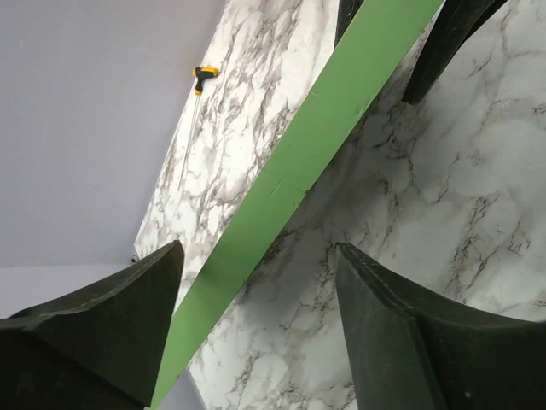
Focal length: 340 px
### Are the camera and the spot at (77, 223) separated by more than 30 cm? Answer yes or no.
Yes

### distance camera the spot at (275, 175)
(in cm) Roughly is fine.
13 cm, roughly.

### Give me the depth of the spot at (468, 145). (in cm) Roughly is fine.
About 32 cm.

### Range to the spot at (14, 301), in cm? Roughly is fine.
That's 66 cm.

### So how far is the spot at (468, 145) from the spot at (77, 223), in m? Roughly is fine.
About 0.78 m apart.

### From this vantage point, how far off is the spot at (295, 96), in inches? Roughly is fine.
Approximately 19 in.

